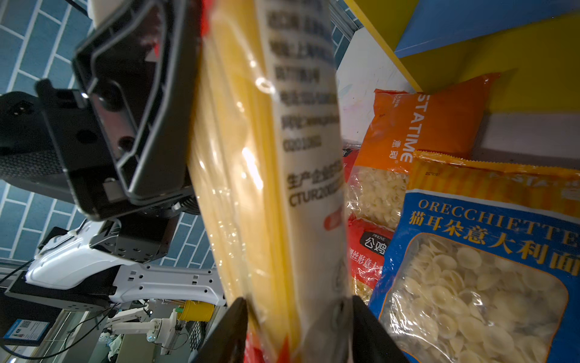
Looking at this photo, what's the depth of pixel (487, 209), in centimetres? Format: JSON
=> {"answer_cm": 20.5}
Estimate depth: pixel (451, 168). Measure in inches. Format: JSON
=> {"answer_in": 9.9}
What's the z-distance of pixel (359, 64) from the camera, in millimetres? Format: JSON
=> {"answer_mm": 582}
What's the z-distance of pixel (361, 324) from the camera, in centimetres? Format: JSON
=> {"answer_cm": 6.9}
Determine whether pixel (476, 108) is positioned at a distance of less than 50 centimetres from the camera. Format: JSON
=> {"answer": true}
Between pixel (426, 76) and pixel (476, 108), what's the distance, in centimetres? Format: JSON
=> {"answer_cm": 7.8}
